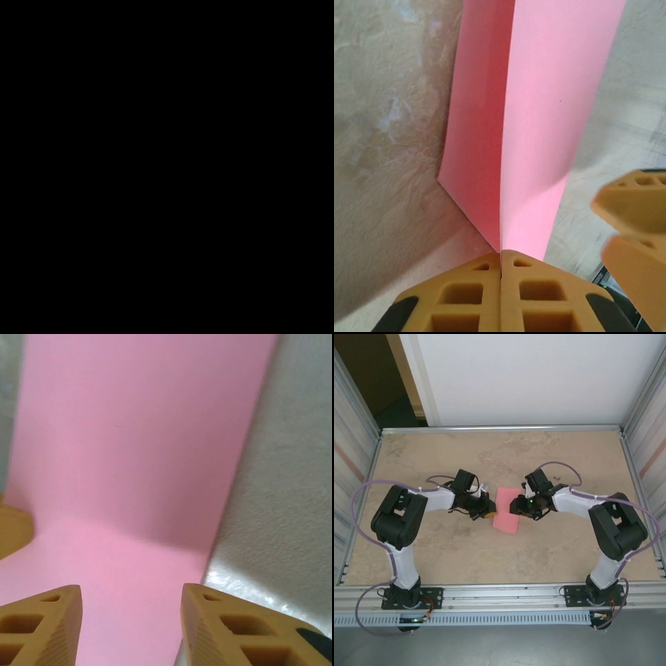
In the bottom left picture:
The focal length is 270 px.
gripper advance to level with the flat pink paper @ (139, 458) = 44 mm
